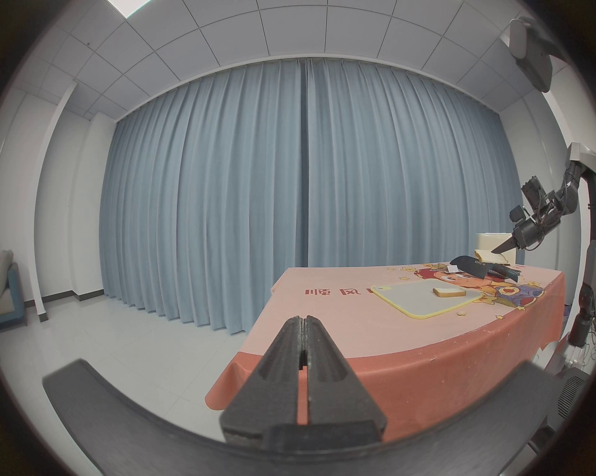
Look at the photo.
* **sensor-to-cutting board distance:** 29.6 centimetres
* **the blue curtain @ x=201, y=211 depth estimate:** 130.2 centimetres
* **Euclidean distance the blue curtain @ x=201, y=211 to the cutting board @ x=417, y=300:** 155.8 centimetres
